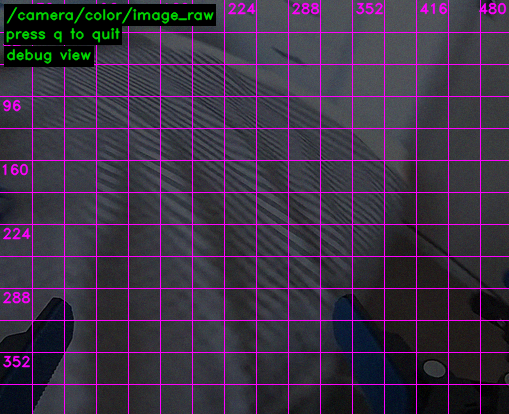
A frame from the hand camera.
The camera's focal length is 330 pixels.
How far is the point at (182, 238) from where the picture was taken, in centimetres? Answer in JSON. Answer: {"result_cm": 29.0}
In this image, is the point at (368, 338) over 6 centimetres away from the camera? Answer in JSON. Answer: {"result": true}
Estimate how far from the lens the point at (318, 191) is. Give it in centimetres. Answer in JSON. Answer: {"result_cm": 39.4}
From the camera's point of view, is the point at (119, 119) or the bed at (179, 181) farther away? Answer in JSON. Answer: {"result": "point at (119, 119)"}
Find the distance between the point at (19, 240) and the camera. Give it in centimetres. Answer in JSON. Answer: {"result_cm": 23.6}
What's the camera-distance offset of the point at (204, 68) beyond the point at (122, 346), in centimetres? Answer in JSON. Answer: {"result_cm": 40.3}
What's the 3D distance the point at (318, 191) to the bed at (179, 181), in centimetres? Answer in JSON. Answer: {"result_cm": 16.6}
